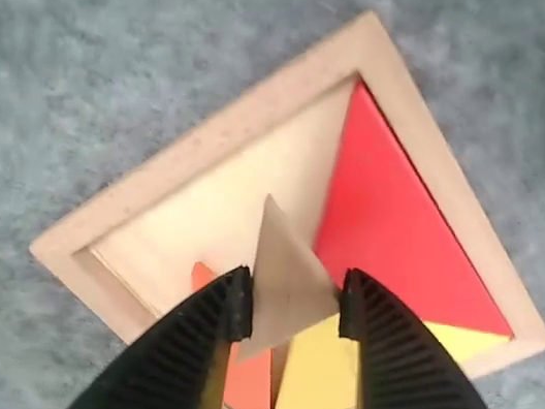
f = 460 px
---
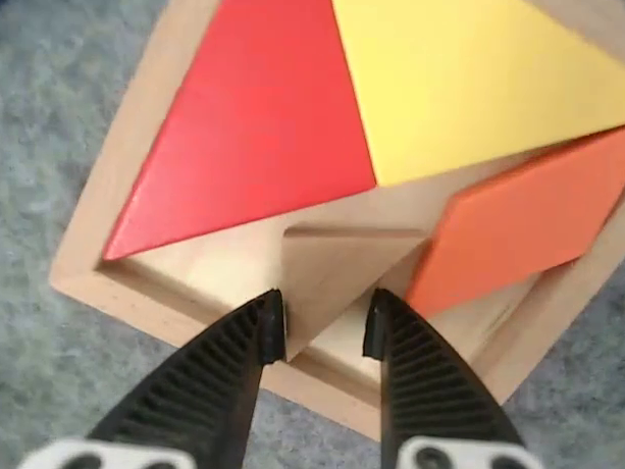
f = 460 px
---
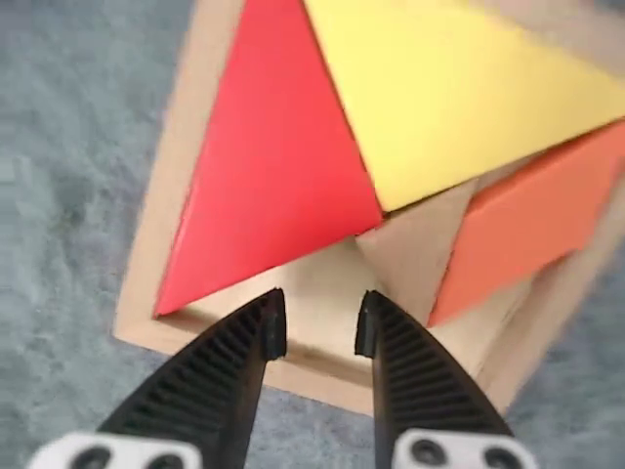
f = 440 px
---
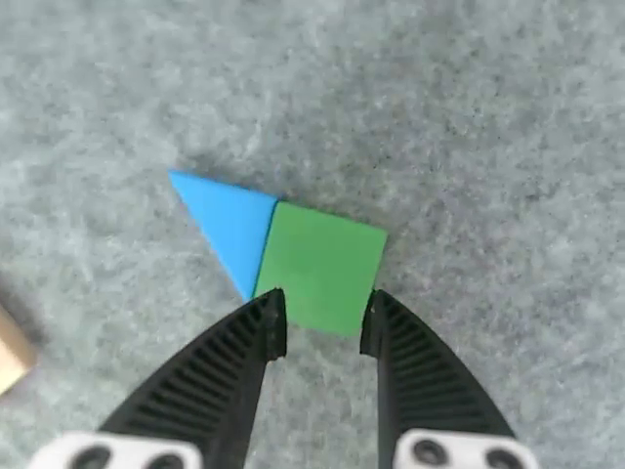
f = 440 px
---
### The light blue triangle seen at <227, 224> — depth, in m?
0.136

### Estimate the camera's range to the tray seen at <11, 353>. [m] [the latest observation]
0.146

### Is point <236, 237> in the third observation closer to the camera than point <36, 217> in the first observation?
Yes

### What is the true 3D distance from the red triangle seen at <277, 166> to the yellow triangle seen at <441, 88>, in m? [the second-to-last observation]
0.043

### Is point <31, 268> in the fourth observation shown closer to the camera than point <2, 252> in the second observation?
No

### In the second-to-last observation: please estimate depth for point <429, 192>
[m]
0.113

